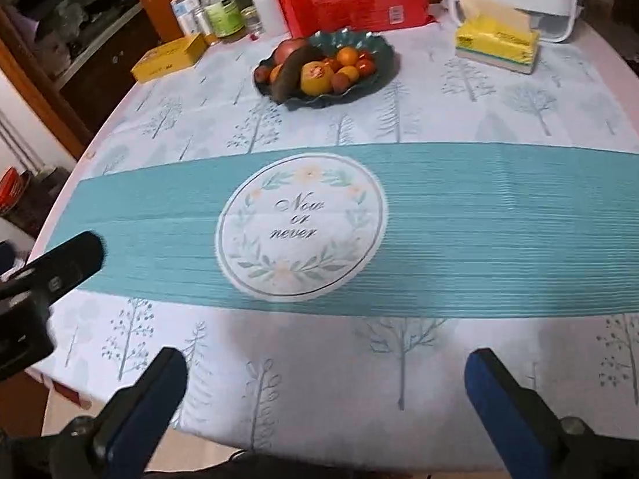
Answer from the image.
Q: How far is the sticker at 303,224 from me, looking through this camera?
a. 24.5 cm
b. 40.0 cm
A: b. 40.0 cm
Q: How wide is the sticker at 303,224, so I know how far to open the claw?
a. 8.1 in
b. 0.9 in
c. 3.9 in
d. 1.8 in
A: a. 8.1 in
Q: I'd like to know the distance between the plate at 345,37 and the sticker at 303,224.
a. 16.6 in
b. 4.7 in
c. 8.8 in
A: a. 16.6 in
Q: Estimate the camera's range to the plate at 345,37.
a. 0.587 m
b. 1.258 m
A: a. 0.587 m
